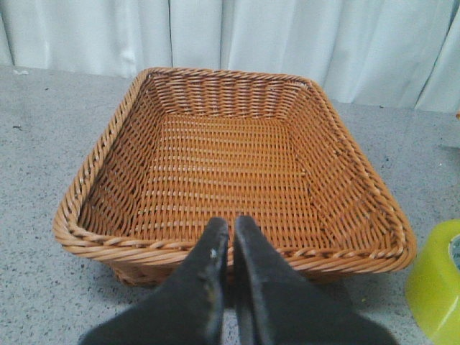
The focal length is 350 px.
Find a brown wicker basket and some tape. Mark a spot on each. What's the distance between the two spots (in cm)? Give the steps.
Brown wicker basket: at (198, 145), depth ≈ 42.2 cm
Tape: at (433, 280), depth ≈ 25.0 cm
Gap across the image ≈ 20.6 cm
Depth gap = 42.2 − 25.0 = 17.2 cm
Distance = √(gap across the image² + depth gap²) = √(20.6² + 17.2²) = 26.8 cm
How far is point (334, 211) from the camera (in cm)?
31.8
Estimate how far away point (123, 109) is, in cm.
37.1
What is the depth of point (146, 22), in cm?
55.7
